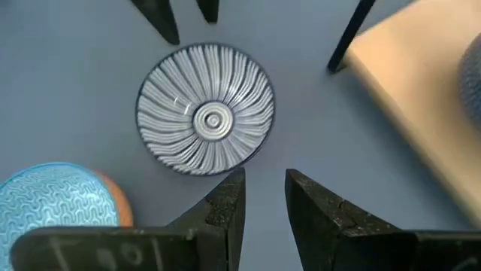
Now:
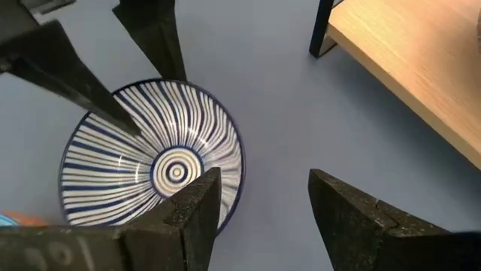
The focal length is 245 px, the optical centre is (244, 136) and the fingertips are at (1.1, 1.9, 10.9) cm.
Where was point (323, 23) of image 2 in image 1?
[343, 48]
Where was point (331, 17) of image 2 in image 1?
[350, 46]
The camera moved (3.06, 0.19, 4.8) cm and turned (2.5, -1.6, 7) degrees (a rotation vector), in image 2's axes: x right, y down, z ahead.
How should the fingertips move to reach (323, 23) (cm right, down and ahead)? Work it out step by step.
Match in image 1: (343, 48)
Lens distortion: small
Without the rotation = (343, 48) rotated by (-2.5, 1.6, -7) degrees = (339, 47)
Shift in y = 47 - 23 = 24 px
Pixels from centre = 47 - 136 = -89 px
Depth = (focal length * move down - pixels from centre * move ahead) / shift = (245 * 0.19 - (-89) * 4.8) / 24 = (46.55 - (-427.2)) / 24 = 473.75 / 24 = 19.7 cm
Right of the camera = (x - centre x) * depth / focal length = (323 - 244) * 19.7 / 245 = 6.4 cm
Down from the camera = (y - centre y) * depth / focal length = (23 - 136) * 19.7 / 245 = -9.1 cm
From the fingertips = (right, down, depth) - fingertips = (6.4, -9.1, 19.7) - (1.1, 1.9, 10.9) = (5.3, -11.0, 8.8) cm
Between the fingers? no
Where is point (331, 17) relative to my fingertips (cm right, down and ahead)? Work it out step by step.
Match in image 1: (350, 46)
Lens distortion: small
Without the rotation = (350, 46) rotated by (-2.5, 1.6, -7) degrees = (345, 44)
Shift in y = 44 - 17 = 27 px
Pixels from centre = 44 - 136 = -92 px
Depth = (focal length * move down - pixels from centre * move ahead) / shift = (245 * 0.19 - (-92) * 4.8) / 27 = (46.55 - (-441.6)) / 27 = 488.15 / 27 = 18.1 cm
Right of the camera = (x - centre x) * depth / focal length = (331 - 244) * 18.1 / 245 = 6.4 cm
Down from the camera = (y - centre y) * depth / focal length = (17 - 136) * 18.1 / 245 = -8.8 cm
From the fingertips = (right, down, depth) - fingertips = (6.4, -8.8, 18.1) - (1.1, 1.9, 10.9) = (5.3, -10.7, 7.2) cm
Between the fingers? no
